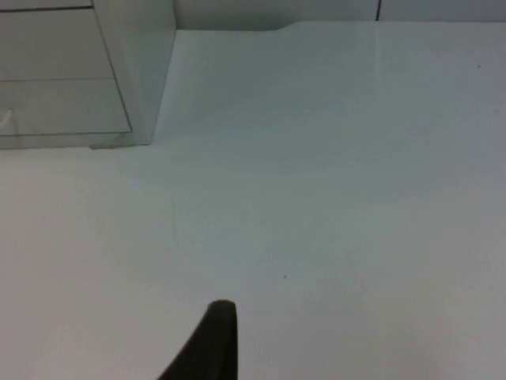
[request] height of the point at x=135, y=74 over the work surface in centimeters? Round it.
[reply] ~9 cm
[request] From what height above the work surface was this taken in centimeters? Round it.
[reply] ~39 cm
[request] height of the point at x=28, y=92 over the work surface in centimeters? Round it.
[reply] ~9 cm
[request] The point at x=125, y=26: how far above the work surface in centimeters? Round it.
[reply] ~14 cm
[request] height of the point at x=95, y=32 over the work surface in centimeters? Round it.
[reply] ~15 cm
